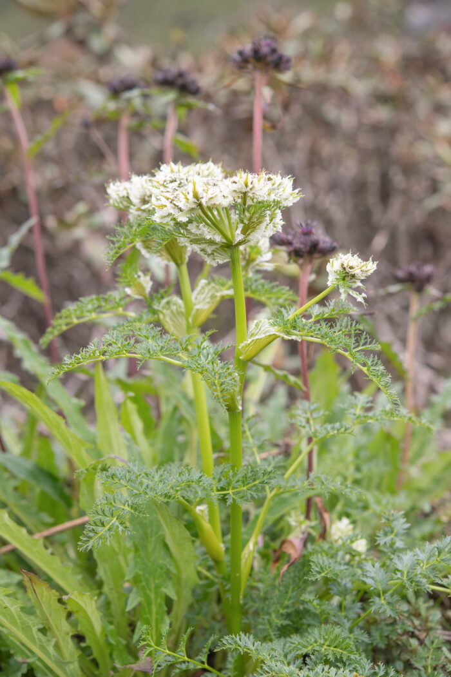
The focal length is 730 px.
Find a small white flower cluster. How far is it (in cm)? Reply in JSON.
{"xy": [209, 205], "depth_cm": 35.7}
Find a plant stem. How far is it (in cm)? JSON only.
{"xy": [235, 443], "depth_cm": 40.8}
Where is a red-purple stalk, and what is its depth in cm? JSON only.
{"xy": [33, 215], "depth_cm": 63.9}
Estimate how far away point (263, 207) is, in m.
0.364
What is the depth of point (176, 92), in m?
0.626
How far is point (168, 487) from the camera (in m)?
0.373
